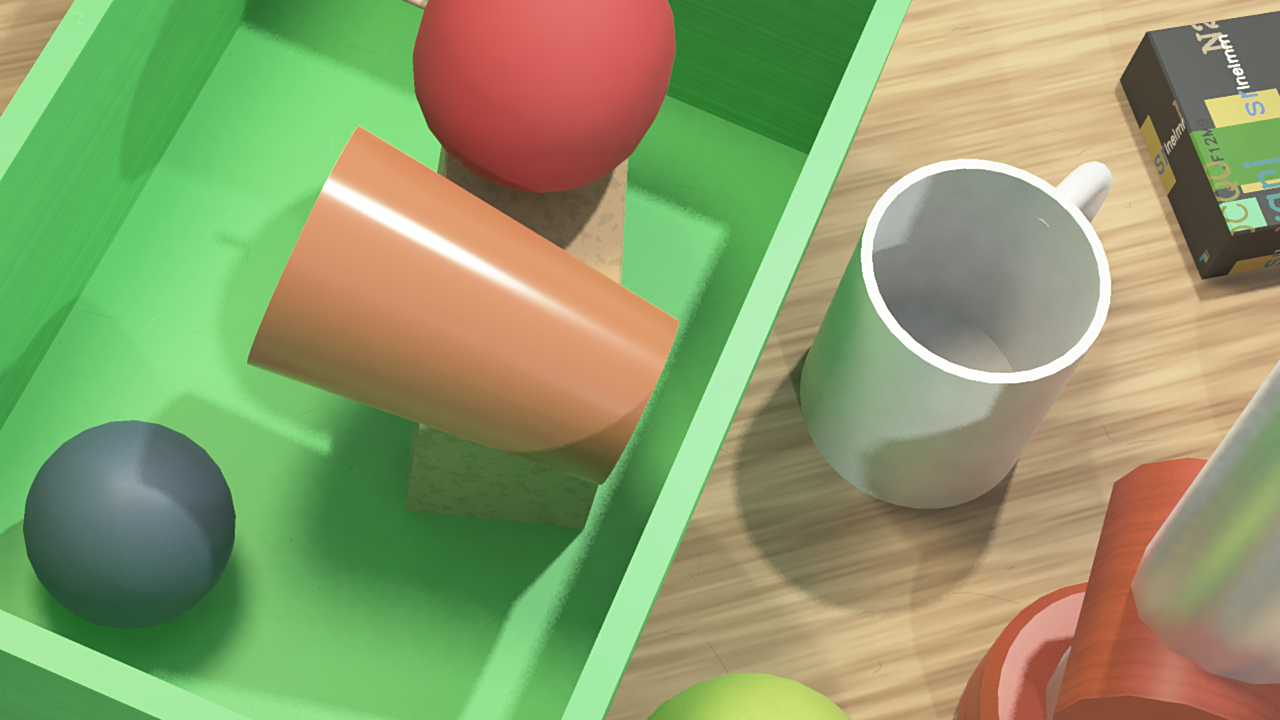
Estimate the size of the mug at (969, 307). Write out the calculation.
True size ~ 10.8 cm
Edge pixels: (883, 500), (1029, 173)
Apparent size = sqrt((1029 - 883)**2 + (500 - 173)**2) = 358 px
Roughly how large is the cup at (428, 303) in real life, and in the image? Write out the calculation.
True size ~ 9.7 cm
Edge pixels: (297, 242), (645, 406)
Apparent size = sqrt((645 - 297)**2 + (406 - 242)**2) = 385 px
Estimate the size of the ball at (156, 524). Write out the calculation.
True size ~ 5.5 cm
Edge pixels: (23, 524), (234, 524)
Apparent size = 234 - 23 = 211 px
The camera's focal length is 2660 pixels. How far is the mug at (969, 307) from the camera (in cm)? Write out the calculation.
Depth = focal length * true size / apparent size = 2660 * 10.8 / 358 = 80.2 cm
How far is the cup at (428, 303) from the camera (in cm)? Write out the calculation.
Depth = focal length * true size / apparent size = 2660 * 9.7 / 385 = 67.0 cm
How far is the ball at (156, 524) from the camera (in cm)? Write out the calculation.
Depth = focal length * true size / apparent size = 2660 * 5.5 / 211 = 69.3 cm
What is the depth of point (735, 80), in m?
0.829
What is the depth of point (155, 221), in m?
0.801
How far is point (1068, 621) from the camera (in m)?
0.750
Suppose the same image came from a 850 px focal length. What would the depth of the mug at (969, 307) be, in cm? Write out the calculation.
Depth = focal length * true size / apparent size = 850 * 10.8 / 358 = 25.6 cm
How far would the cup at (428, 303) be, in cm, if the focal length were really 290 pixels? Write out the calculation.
Depth = focal length * true size / apparent size = 290 * 9.7 / 385 = 7.3 cm
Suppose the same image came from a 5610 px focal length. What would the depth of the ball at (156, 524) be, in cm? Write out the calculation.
Depth = focal length * true size / apparent size = 5610 * 5.5 / 211 = 146.2 cm
